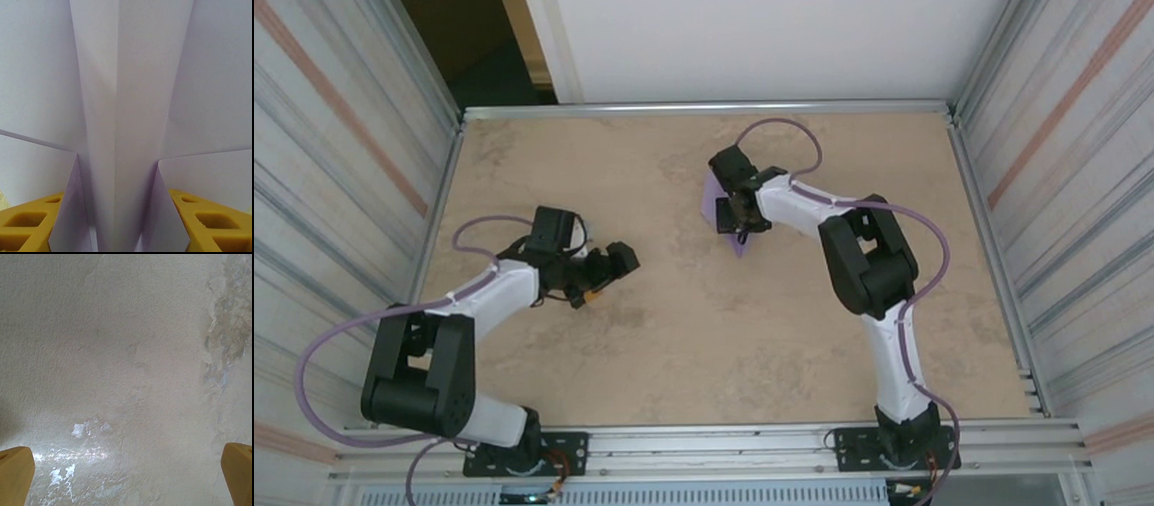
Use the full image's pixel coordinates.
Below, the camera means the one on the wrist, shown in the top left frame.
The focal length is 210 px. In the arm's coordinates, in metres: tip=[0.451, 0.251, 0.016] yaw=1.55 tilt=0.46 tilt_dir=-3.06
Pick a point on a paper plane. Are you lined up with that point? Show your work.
Paper plane: pixel (126, 104)
Spot straight below the gripper: (121, 199)
Error right in the image ≈ 0.003 m
Error up in the image ≈ 0.042 m
Image right, in the arm's axes = (cos(yaw), sin(yaw)) = (cos(1.55), sin(1.55)) = (0.021, 1.000)
Image up, in the arm's axes = (-sin(yaw), cos(yaw)) = (-1.000, 0.021)
Move = error right × image right + error up × image up = 0.003 × (0.021, 1.000) + 0.042 × (-1.000, 0.021) = (-0.042, 0.004) m
Goal = tip + move = (0.451, 0.251) + (-0.042, 0.004) = (0.409, 0.255) m
Distance to move = √((-0.042)² + 0.004²) = 0.042 m
Lined up (within 0.02 m)? 0.042 ≥ 0.02, so no
